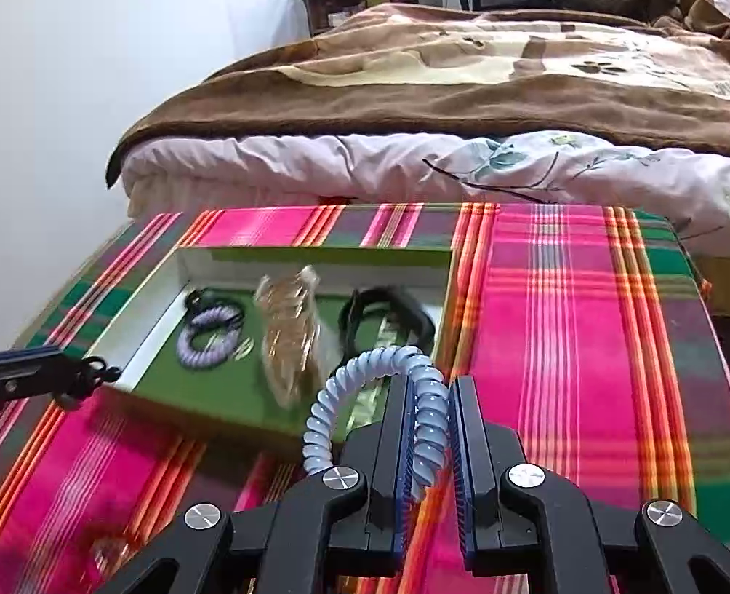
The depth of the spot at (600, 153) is 52.1 cm.
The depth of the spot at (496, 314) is 28.6 cm.
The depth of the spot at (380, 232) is 38.3 cm.
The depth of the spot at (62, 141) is 118.2 cm.
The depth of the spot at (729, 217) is 44.4 cm.
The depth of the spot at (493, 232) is 35.5 cm.
